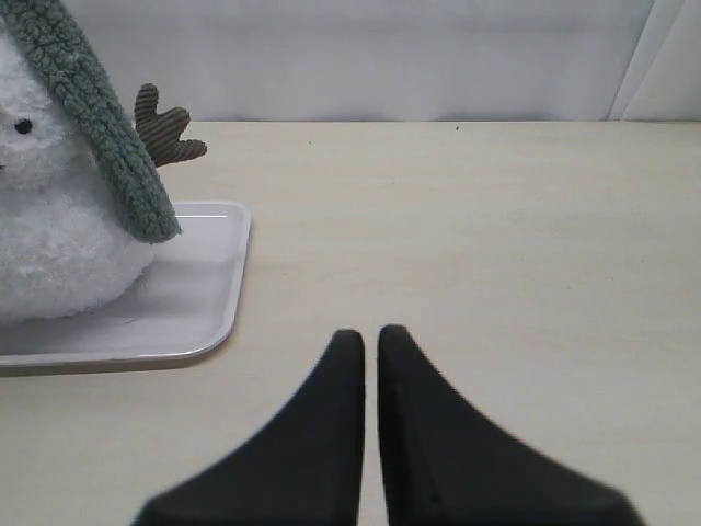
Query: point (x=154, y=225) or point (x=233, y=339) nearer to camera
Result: point (x=154, y=225)
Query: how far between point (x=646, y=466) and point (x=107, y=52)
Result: 66.5 centimetres
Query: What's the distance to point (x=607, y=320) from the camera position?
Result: 40.1 centimetres
